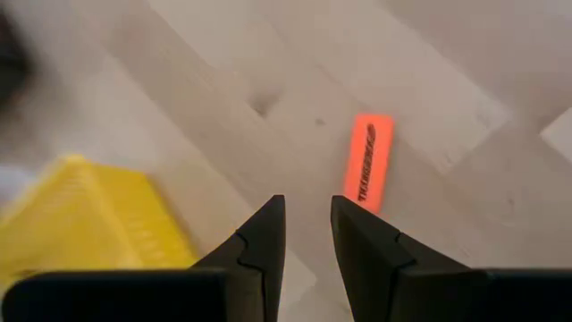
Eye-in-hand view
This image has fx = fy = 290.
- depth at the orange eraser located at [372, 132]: 16.0cm
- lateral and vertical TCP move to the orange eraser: right by 3.7cm and up by 1.3cm
